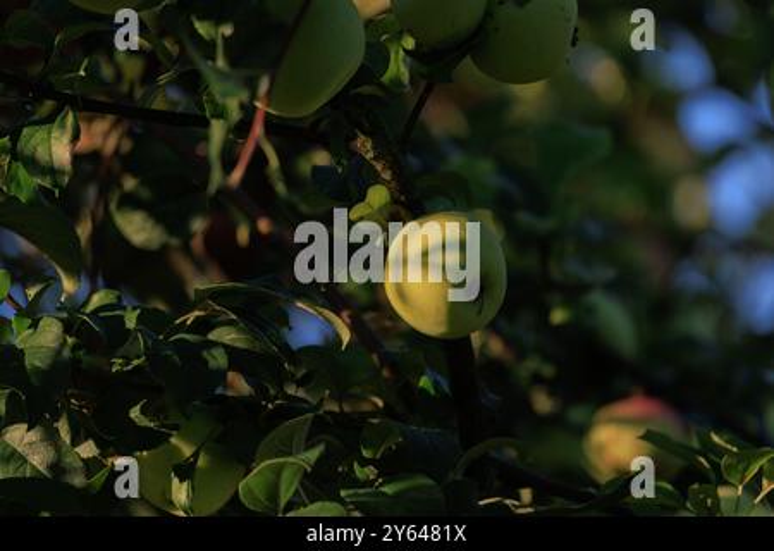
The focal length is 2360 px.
Does the green apple at (436, 293) fit in 0.05 m of space side to side?
no
Work out how far the tree branch at (417, 114) is from the camera's viewpoint. Tell me briefly.
1.3 m, roughly.
I'm wondering how far the green leaf at (398, 498) is from the tree branch at (417, 114). Tell me briefly.
The distance is about 0.2 m.
Between the thin twig at (248, 147) and the green apple at (436, 293), how far is it? Tell me briefly.
Roughly 0.2 m.
If I'm looking through this camera, how far away is the thin twig at (248, 147)? Tell me briefly.
That's 1.2 m.
